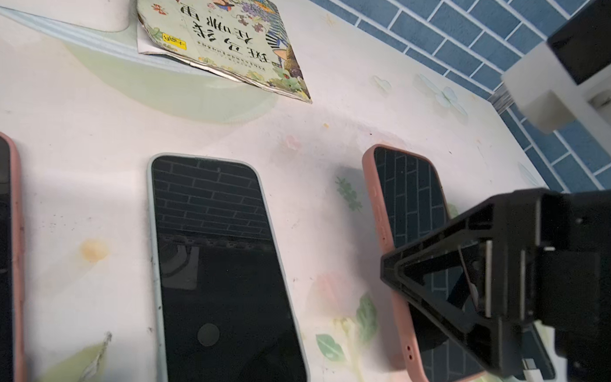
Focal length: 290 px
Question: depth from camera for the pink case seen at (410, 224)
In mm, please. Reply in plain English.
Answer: I'd say 199 millimeters.

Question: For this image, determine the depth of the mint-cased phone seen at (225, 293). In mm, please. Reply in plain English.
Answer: The camera is 153 millimeters from the mint-cased phone seen at (225, 293).

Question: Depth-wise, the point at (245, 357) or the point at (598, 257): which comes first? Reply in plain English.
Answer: The point at (598, 257), I think.

